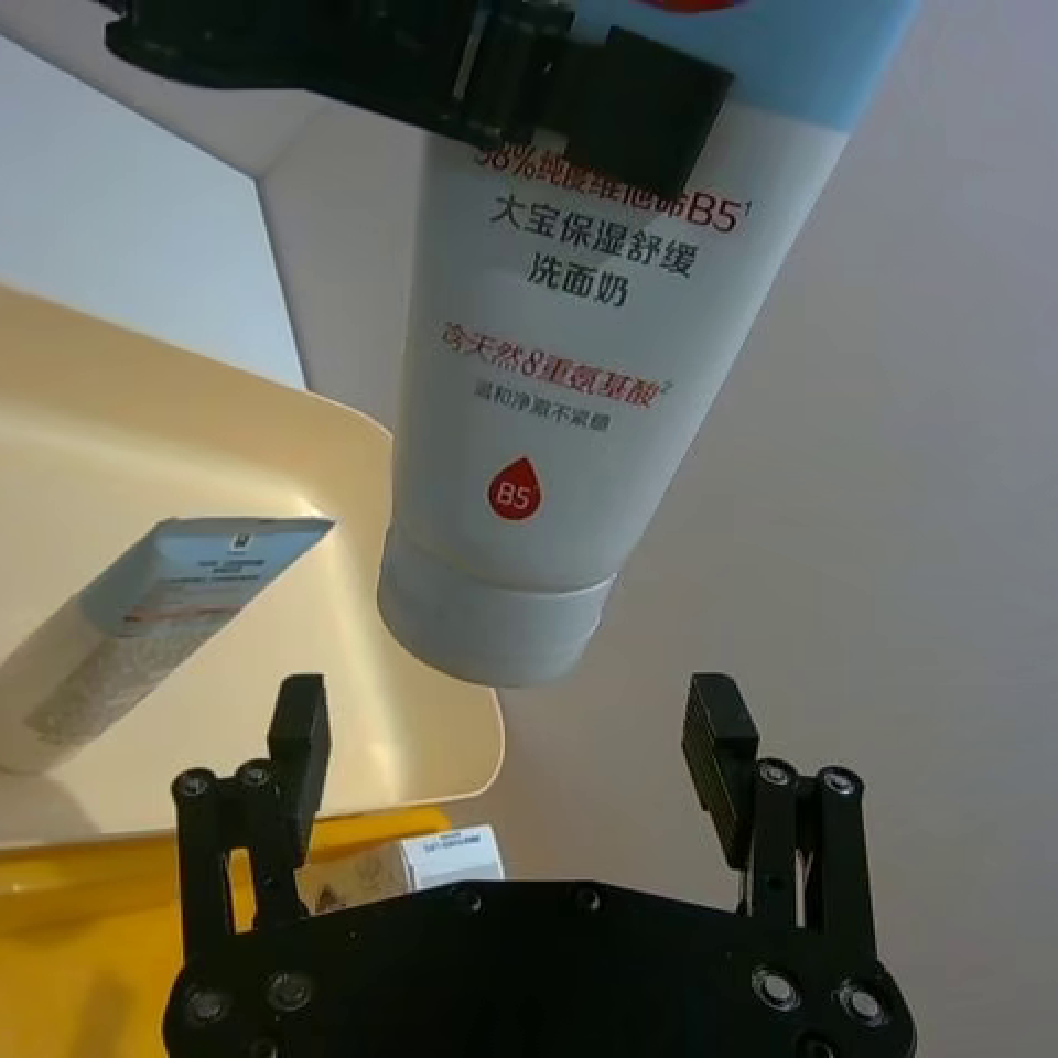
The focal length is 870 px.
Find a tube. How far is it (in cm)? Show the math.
Pixel: (580, 314)
Opposite edges: (421, 202), (731, 362)
Size in the image = sqrt((731 - 421)**2 + (362 - 202)**2) = 349 px
Real size ~ 5.7 cm
Distance from the camera = focal length * real size / size in the image = 870 * 5.7 / 349 = 14.2 cm
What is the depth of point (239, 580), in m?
0.305
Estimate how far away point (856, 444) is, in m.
0.395
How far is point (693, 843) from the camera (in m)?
0.410
